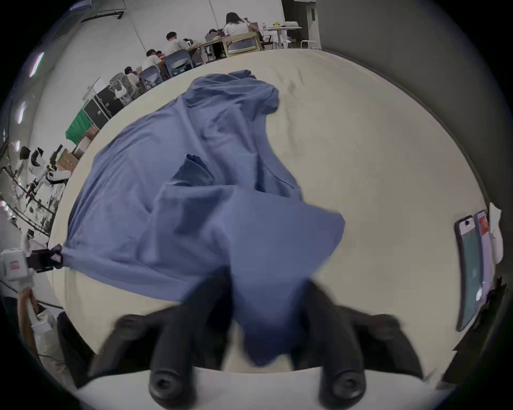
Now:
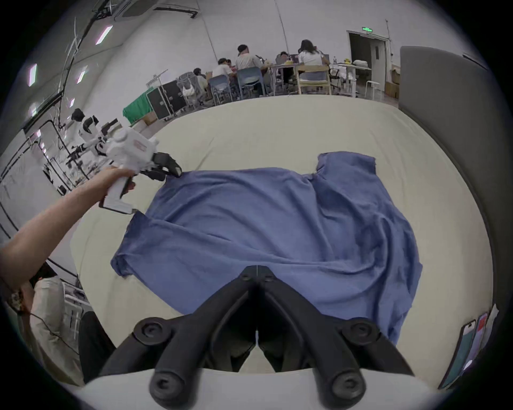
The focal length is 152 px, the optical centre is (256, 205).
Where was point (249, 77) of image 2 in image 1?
[177, 61]
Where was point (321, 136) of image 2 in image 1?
hidden
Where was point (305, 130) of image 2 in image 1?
hidden
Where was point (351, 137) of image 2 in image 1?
hidden
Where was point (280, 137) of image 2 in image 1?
[176, 96]
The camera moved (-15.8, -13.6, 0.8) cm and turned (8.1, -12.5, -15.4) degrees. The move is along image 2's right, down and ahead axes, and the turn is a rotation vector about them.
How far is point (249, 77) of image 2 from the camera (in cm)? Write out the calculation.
Same point in image 1: (177, 61)
Lens distortion: too large to triangulate
Estimated depth ~ 213.5 cm
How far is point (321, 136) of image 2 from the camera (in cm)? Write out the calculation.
Same point in image 1: hidden, so can't triangulate
Estimated depth ~ 43.1 cm
